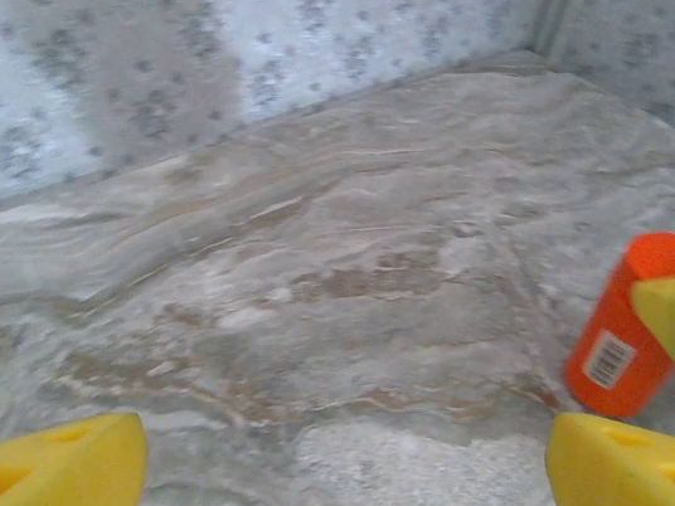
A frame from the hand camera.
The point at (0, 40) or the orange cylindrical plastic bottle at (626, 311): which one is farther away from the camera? the point at (0, 40)
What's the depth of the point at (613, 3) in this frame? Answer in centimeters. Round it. 61 centimeters
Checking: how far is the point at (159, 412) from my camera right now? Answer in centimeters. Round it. 29 centimeters
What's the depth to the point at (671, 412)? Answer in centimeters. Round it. 31 centimeters
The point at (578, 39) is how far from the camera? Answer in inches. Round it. 26 inches
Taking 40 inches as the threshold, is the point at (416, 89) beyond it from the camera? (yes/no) no
